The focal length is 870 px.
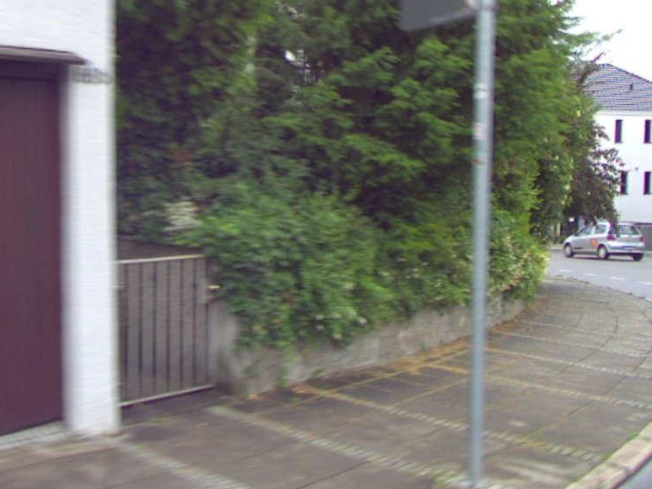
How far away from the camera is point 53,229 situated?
5.11 m

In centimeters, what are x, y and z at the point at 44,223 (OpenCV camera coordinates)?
(-169, -12, 508)

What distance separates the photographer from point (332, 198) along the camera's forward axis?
791 cm

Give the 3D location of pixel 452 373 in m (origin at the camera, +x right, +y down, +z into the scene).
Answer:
(1.11, 1.15, 8.63)

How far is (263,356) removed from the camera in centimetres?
678

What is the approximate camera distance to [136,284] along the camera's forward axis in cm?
605

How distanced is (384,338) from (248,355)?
2.42 meters

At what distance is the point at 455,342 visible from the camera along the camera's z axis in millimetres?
10491

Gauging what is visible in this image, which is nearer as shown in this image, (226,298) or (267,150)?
(226,298)

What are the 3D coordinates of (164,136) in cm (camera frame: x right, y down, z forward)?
(-139, -91, 747)

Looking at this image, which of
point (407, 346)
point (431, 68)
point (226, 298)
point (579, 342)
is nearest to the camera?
point (226, 298)

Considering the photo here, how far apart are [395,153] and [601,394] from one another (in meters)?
2.72

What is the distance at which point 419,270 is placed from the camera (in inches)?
366

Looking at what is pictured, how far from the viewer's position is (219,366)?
266 inches

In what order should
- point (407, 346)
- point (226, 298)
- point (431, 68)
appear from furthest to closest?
point (407, 346) > point (431, 68) > point (226, 298)

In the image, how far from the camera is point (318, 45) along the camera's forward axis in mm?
8300

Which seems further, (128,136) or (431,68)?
(431,68)

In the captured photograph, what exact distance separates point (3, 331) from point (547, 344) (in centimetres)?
772

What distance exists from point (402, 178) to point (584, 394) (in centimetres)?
245

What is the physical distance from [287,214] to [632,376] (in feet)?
14.3

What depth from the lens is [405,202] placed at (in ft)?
29.8

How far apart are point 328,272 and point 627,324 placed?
840 centimetres
